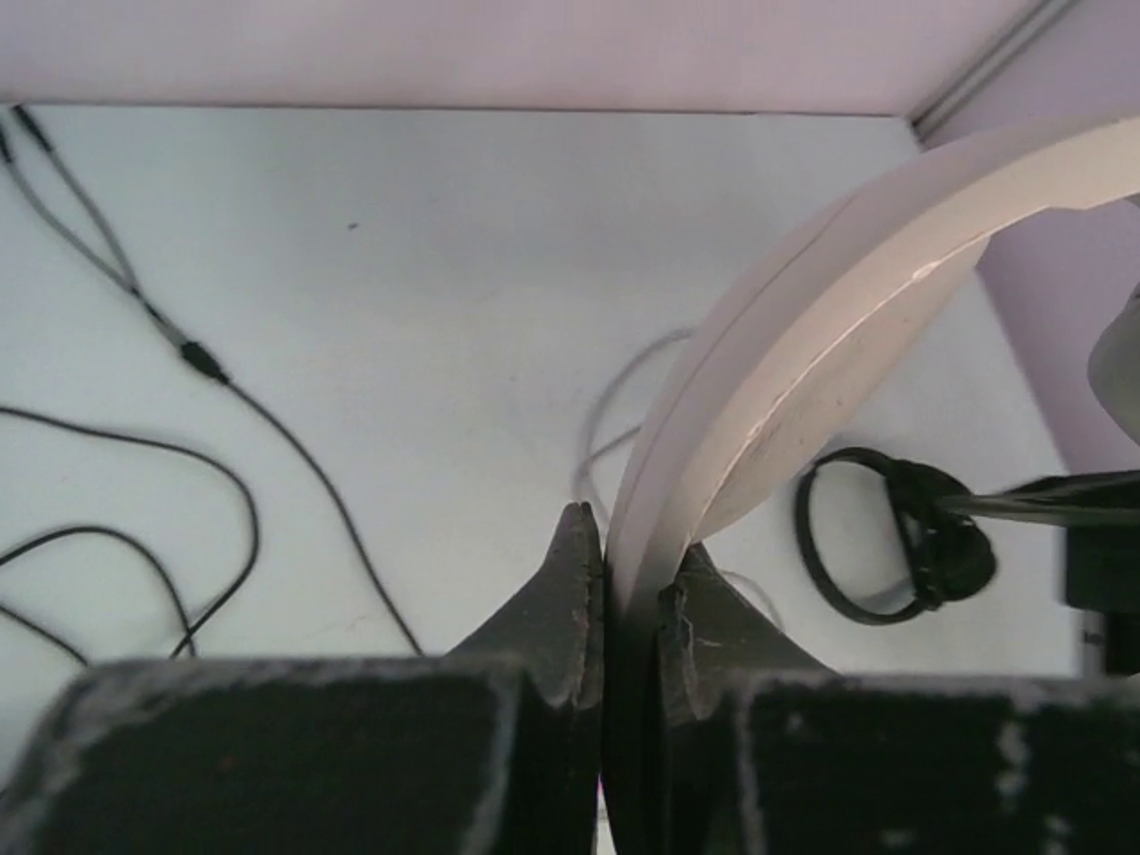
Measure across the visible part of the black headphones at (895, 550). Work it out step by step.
True size ≈ 15.2 cm
Endpoints: (857, 448), (919, 612)
Size in the image = √((919 - 857)² + (612 - 448)²) = 175 px
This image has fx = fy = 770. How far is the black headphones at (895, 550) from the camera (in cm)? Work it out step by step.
Distance from the camera = focal length × true size / size in the image = 770 × 15.2 / 175 = 66.9 cm
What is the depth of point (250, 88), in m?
0.563
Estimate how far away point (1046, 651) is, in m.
0.730
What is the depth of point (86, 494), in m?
0.448
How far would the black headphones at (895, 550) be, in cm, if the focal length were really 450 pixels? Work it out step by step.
Distance from the camera = focal length × true size / size in the image = 450 × 15.2 / 175 = 39.1 cm
